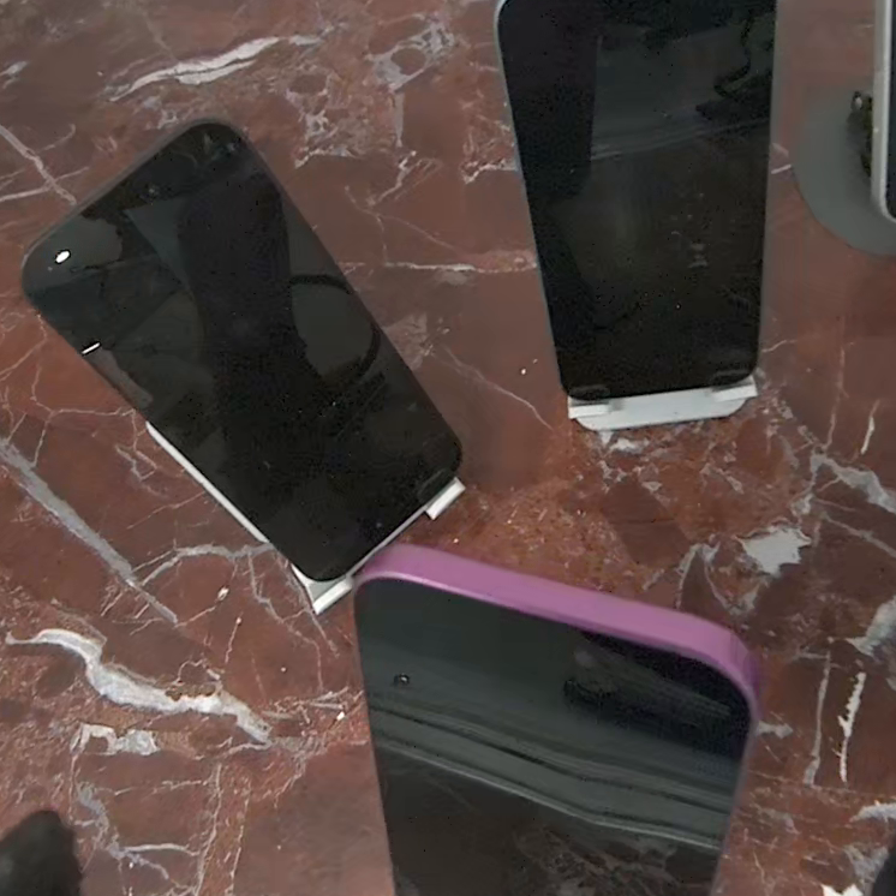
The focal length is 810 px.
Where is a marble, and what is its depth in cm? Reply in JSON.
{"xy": [31, 635], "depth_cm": 33.4}
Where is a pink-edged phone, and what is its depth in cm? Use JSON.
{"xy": [559, 705], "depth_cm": 14.5}
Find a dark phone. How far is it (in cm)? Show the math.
Position in the image: (191, 285)
Endpoints: (158, 434), (346, 284)
Span in pixels = sqrt((346 - 158)**2 + (434 - 284)**2) = 241 px
Actual span ~ 7.0 cm
Distance = focal length * actual span / span in pixels = 810 * 7.0 / 241 = 23.5 cm
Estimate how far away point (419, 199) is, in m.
0.377
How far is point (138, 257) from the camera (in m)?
0.222
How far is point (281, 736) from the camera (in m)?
0.296
